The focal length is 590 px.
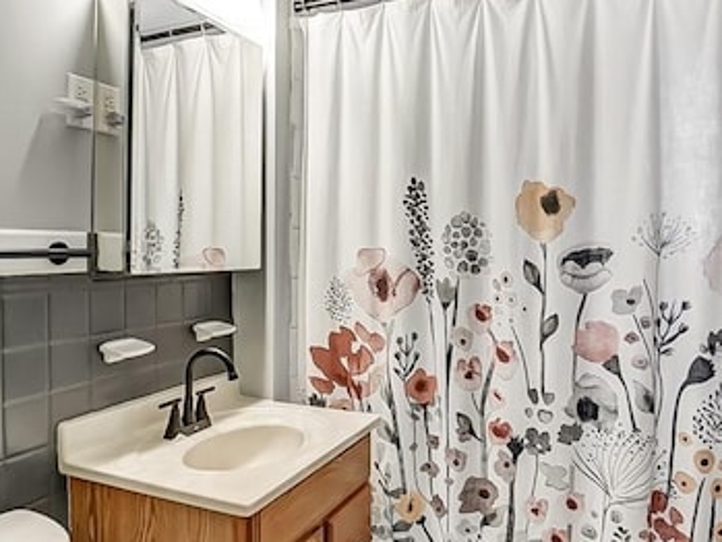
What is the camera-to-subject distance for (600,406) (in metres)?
1.63

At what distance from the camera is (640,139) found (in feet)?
5.18

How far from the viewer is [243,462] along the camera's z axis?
1657 mm

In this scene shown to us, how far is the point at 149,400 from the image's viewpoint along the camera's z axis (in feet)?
5.13

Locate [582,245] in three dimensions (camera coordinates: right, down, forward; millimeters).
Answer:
(604, -70, 1640)

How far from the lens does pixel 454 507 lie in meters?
1.79

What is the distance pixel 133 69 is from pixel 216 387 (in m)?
0.93

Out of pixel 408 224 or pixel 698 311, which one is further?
pixel 408 224

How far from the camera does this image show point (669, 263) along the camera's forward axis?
5.14ft

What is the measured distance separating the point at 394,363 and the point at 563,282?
1.82 ft

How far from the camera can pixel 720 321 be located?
1.53 m

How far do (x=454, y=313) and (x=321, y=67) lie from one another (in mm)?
898

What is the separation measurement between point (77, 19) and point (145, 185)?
0.40 m

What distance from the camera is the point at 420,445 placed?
5.98 feet

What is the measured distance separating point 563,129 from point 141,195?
3.72ft

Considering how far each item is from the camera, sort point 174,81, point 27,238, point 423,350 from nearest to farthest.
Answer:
point 27,238 → point 174,81 → point 423,350

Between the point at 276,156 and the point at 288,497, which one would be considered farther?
the point at 276,156

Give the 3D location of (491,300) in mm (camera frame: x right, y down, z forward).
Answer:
(377, 87, 1733)

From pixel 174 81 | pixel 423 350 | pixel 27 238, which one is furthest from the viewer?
pixel 423 350

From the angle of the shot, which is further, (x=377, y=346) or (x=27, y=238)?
(x=377, y=346)

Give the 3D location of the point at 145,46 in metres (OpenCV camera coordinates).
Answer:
(-0.53, -0.55, 1.43)

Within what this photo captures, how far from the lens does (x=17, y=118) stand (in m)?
1.23

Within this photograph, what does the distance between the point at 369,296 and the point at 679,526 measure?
104cm
